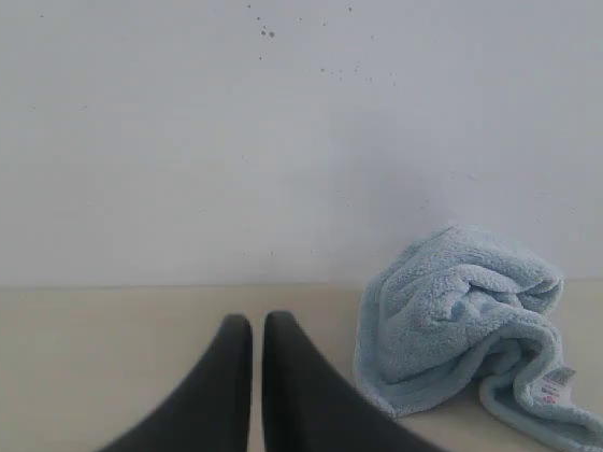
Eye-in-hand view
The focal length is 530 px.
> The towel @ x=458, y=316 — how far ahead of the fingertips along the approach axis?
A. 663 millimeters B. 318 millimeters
B
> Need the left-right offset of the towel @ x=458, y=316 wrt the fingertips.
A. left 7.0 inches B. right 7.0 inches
B
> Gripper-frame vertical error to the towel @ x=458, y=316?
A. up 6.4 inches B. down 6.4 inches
B
